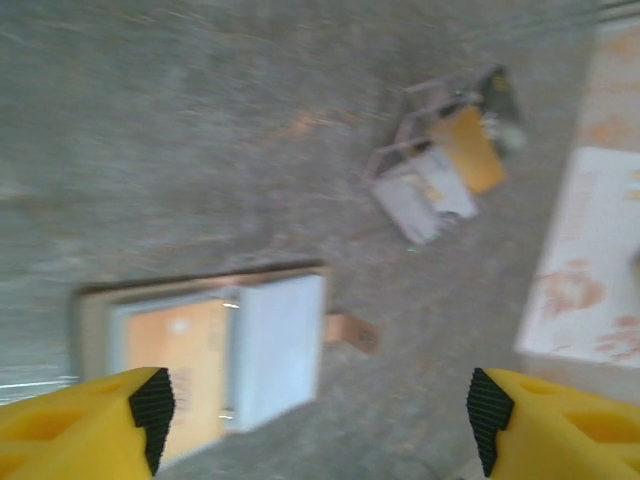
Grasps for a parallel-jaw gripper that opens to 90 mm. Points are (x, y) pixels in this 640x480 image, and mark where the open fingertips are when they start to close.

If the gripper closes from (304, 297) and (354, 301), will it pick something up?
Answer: No

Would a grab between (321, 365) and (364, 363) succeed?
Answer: No

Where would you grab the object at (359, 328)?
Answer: [[333, 352], [365, 319]]

